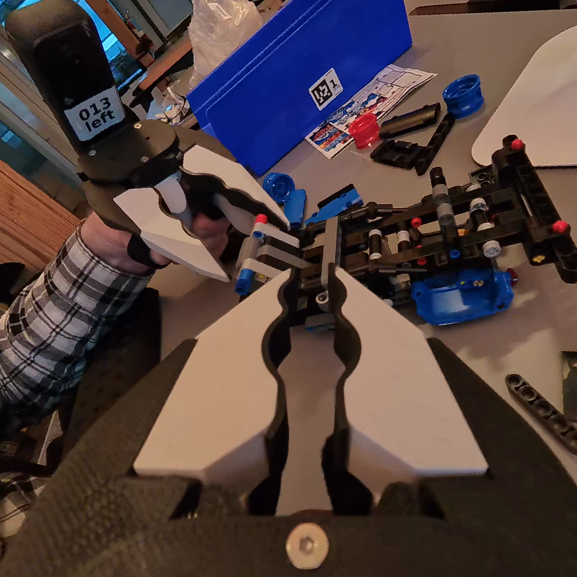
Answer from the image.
**Can you tell how far the black beam at (545, 412) is from the camera?
A. 139 mm
B. 63 mm
C. 94 mm**
A. 139 mm

**the blue shell at (459, 295) further from lens than the blue bin at (301, 67)
A. No
B. Yes**
A. No

**I'd like the distance from the camera to the spot at (552, 439).
A. 84 mm
B. 137 mm**
B. 137 mm

**Find the depth of the spot at (566, 14).
A. 161 mm
B. 312 mm
C. 43 mm
D. 83 mm**
B. 312 mm

**Say whether the spot at (203, 365) sits closer to the lens than the spot at (431, 553) does.
A. Yes
B. No**
B. No

**Can you tell if the spot at (341, 273) is more than 65 mm away from the camera?
A. No
B. Yes**
B. Yes

**Let me know whether the spot at (458, 44) is farther from the camera than 800 mm.
A. Yes
B. No**
B. No

